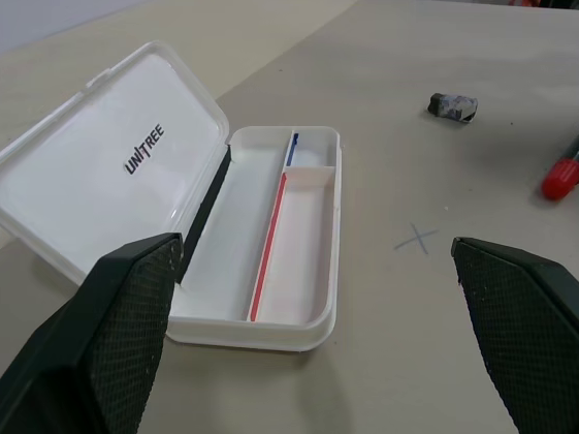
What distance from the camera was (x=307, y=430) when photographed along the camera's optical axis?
0.162 m

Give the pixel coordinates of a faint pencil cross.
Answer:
(417, 238)

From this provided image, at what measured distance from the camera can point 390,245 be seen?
0.785 feet

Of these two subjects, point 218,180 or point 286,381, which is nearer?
point 286,381

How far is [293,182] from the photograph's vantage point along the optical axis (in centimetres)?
28.0

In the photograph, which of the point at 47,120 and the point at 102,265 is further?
the point at 47,120

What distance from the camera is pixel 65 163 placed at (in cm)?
18.2

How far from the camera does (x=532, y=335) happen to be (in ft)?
0.231

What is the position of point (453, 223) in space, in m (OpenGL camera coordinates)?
(0.102, -0.004, -0.254)

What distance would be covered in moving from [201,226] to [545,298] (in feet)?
0.680

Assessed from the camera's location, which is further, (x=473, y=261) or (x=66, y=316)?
(x=473, y=261)

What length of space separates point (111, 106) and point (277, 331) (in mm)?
144

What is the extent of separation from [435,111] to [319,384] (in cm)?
27.8

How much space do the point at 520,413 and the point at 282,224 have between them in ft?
0.625

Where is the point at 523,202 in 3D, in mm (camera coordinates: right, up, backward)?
(156, 10, -269)

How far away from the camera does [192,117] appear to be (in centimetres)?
26.9

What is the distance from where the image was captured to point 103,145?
20.2cm

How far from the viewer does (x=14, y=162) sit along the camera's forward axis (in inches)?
6.38
